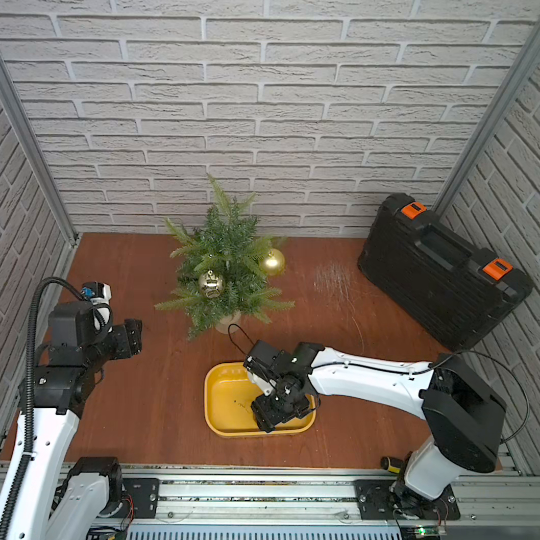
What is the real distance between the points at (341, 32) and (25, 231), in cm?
91.5
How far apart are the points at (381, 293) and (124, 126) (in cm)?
85.7
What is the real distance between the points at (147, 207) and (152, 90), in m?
0.376
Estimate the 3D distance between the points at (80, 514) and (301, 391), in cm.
38.6
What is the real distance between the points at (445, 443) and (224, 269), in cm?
52.0
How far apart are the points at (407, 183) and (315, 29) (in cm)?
54.0
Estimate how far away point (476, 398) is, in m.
0.488
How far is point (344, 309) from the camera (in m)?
1.052
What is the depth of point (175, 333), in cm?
100.4
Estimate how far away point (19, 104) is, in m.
0.912
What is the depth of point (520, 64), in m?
0.826
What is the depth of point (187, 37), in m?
0.809
